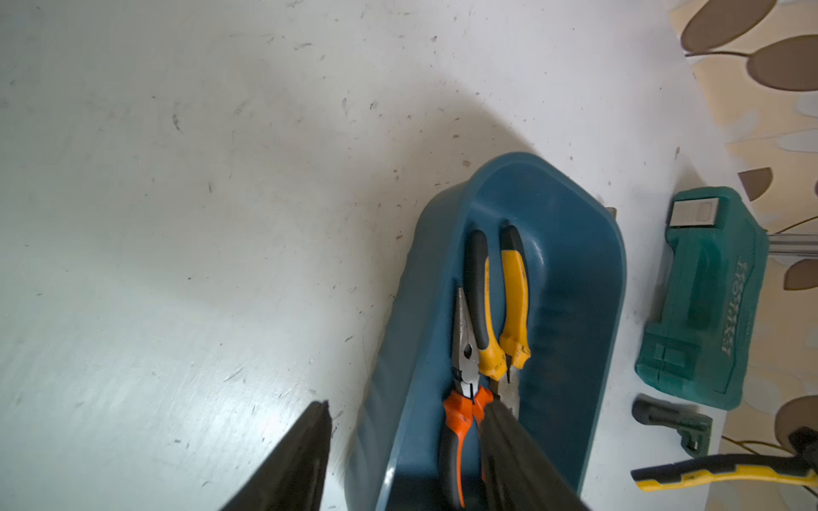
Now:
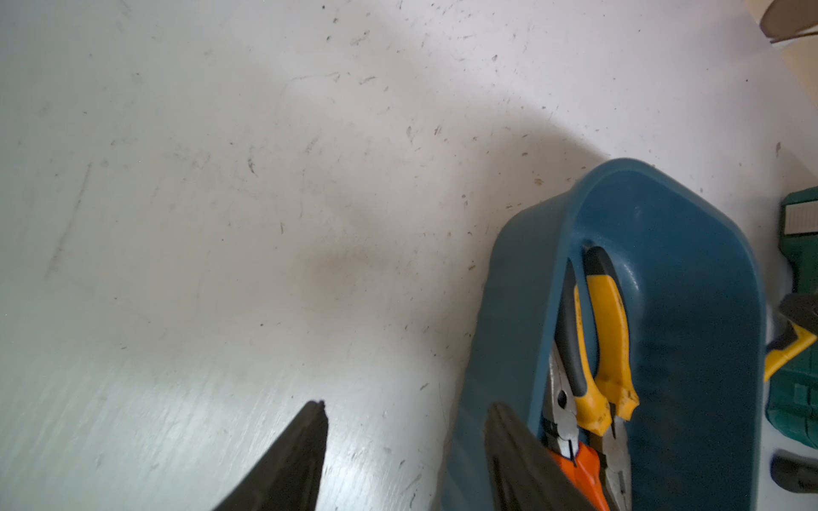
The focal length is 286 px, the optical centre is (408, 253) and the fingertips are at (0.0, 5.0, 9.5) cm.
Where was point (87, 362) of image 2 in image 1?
out of view
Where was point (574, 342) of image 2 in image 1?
[481, 305]
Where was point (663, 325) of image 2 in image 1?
[558, 294]
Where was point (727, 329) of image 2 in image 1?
[599, 299]
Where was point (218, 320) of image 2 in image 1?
[143, 272]
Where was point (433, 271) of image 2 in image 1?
[362, 238]
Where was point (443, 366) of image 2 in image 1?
[367, 322]
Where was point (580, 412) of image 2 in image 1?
[482, 361]
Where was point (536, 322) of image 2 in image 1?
[434, 289]
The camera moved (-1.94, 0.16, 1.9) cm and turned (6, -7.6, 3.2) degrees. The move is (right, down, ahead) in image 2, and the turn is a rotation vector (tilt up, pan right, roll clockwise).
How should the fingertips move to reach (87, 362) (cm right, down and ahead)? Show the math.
In image 1: out of view, so can't triangulate
Depth by eye ≈ 11.2 cm
Right of the camera ≈ -12.6 cm
Down from the camera ≈ 4.0 cm
From the fingertips = (right, down, depth) − fingertips = (-12.6, 4.0, 11.2) − (0.0, 5.0, 9.5) = (-12.6, -1.0, 1.7) cm
Between the fingers? no
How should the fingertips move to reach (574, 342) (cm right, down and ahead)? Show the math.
In image 1: (481, 305)
Lens distortion: small
Corrected for the turn = (481, 305) rotated by (-6, 7.6, -3.2) degrees = (529, 334)
Parallax in x = 529 − 574 = -45 px
Pixels from centre = 529 − 408 = 121 px
Depth = (focal length × move right − pixels from centre × move ahead) / parallax = (286 × (-1.94) − 121 × 1.9) / (-45) = (-554.84 − 229.9) / (-45) = -784.74 / (-45) = 17.4 cm
Right of the camera ≈ 10.1 cm
Down from the camera ≈ 5.1 cm
From the fingertips = (right, down, depth) − fingertips = (10.1, 5.1, 17.4) − (0.0, 5.0, 9.5) = (10.1, 0.1, 7.9) cm
Between the fingers? no
